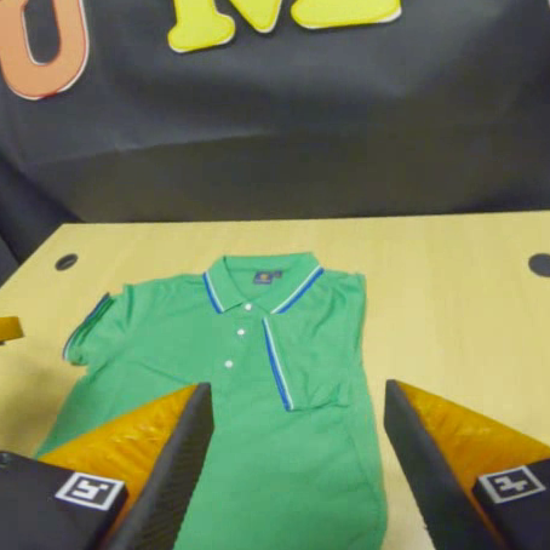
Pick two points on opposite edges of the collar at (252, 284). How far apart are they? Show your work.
Actual span ≈ 16.2 cm
Edge pixels: (205, 286), (314, 282)
Span in the image = √((314 − 205)² + (286 − 282)²) = 109 px
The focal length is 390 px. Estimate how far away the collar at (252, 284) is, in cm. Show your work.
Depth = focal length × actual span / span in the image = 390 × 16.2 / 109 = 58.0 cm
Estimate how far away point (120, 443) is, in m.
0.091
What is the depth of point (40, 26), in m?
0.528
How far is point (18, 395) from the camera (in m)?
0.397
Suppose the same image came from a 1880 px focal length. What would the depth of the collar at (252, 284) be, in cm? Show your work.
Depth = focal length × actual span / span in the image = 1880 × 16.2 / 109 = 279.4 cm
